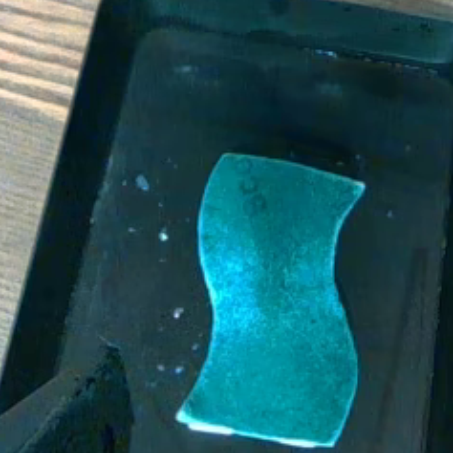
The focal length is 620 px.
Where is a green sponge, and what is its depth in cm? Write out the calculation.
Pixel: (276, 385)
Endpoints: (262, 438), (293, 162)
Span in pixels = √((293 − 262)² + (438 − 162)²) = 278 px
True span ≈ 11.4 cm
Depth = focal length × true span ÷ span in pixels = 620 × 11.4 ÷ 278 = 25.4 cm
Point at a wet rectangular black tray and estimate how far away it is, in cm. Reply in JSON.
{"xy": [339, 86], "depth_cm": 31.9}
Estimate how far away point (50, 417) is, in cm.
7.0
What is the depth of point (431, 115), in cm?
31.9
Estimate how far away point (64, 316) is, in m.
0.28
